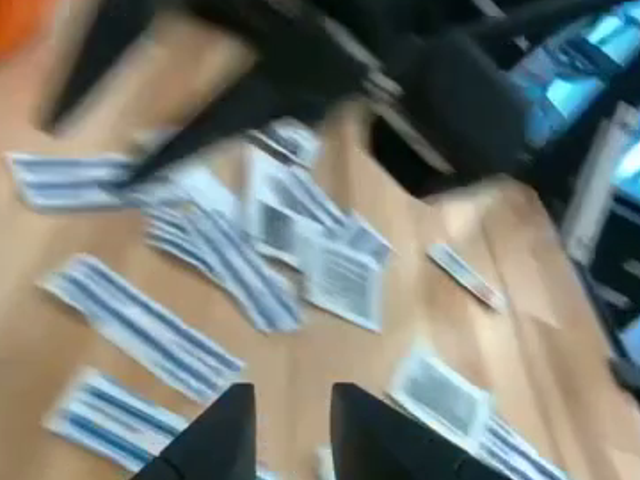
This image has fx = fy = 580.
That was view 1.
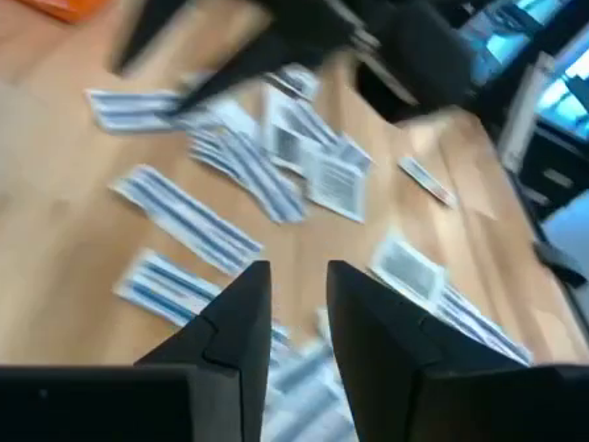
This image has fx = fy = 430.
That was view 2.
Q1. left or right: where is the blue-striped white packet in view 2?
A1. left

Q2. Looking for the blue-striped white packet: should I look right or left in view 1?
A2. left

